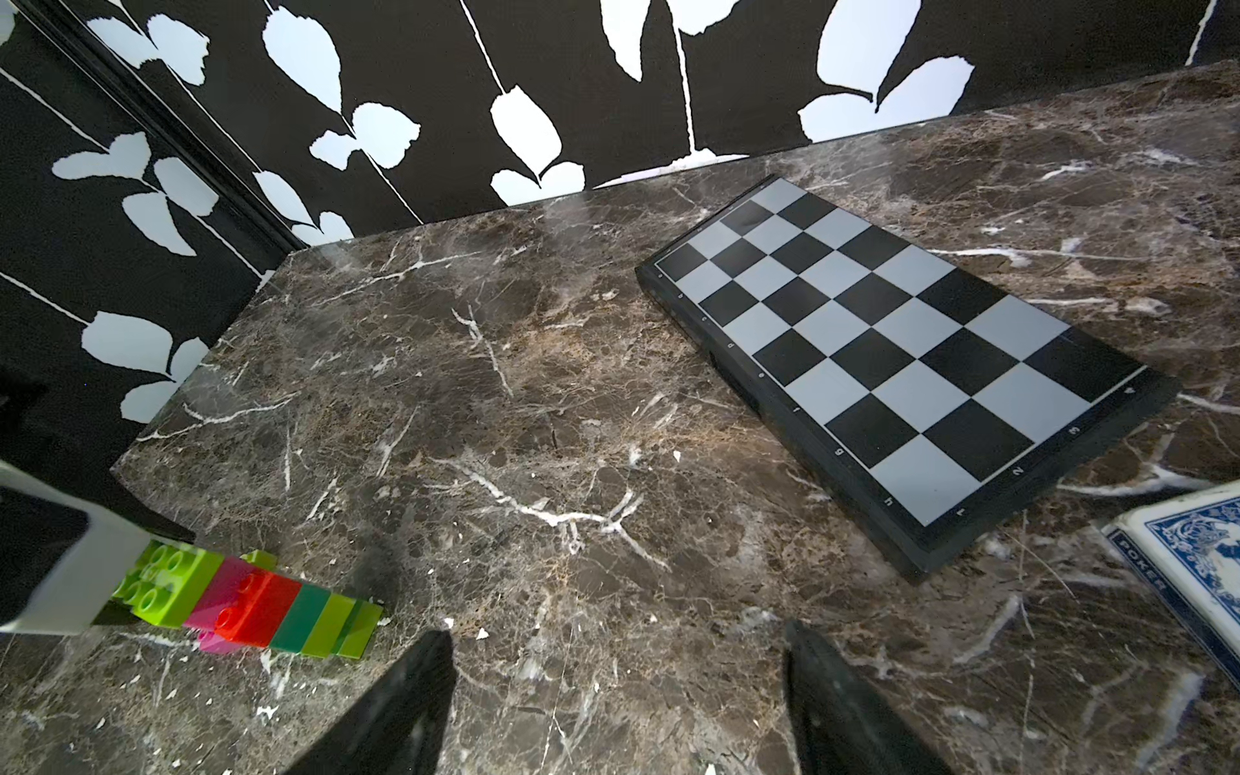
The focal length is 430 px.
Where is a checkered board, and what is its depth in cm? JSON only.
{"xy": [940, 396], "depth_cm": 23.0}
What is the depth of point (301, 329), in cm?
58.4
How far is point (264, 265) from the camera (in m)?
0.746
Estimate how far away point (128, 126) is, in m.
0.605
